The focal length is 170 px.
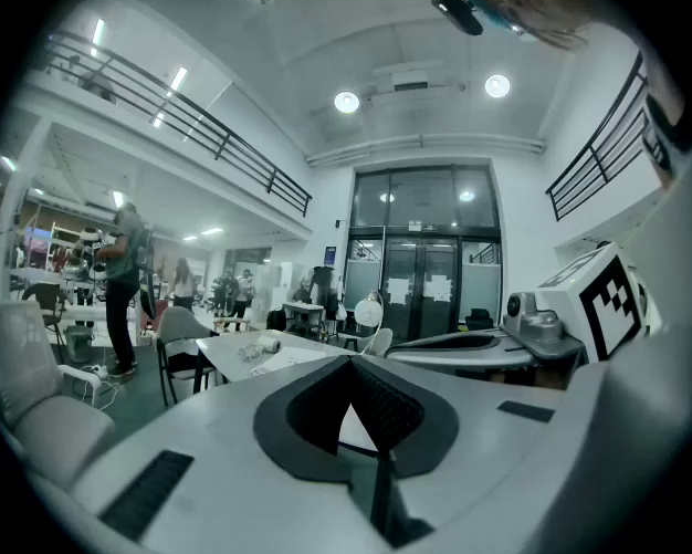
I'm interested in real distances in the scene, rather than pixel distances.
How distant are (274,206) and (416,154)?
351.4 centimetres

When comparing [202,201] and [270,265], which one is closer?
[202,201]

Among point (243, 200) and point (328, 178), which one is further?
point (328, 178)

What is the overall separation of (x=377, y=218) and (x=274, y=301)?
10.537 feet

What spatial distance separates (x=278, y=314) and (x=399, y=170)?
14.591 ft

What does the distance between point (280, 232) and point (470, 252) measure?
4.779 metres

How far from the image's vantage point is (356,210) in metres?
4.195

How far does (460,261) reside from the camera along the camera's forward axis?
9.861 feet

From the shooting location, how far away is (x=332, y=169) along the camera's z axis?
4.282 metres

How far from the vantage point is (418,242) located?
11.229 ft

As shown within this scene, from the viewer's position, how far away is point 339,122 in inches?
131.03

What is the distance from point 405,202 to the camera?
369.4 centimetres

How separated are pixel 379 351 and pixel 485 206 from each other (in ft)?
12.738

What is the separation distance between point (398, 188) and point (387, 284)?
8.023 ft

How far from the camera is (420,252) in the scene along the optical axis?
3.386 m

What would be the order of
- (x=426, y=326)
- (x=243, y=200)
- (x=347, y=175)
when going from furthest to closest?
(x=347, y=175), (x=426, y=326), (x=243, y=200)

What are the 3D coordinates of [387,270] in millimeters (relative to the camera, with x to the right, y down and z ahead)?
(921, -147, 3649)

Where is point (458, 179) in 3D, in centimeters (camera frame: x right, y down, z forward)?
(268.0, -233.5, 320.8)

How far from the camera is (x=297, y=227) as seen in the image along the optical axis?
387.3cm

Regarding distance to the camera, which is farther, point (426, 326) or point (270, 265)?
point (270, 265)

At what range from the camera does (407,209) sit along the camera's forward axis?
143.66 inches

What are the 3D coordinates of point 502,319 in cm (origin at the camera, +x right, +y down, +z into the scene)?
(293.0, 80.2, 239.9)

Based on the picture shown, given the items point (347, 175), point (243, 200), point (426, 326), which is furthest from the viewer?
point (347, 175)
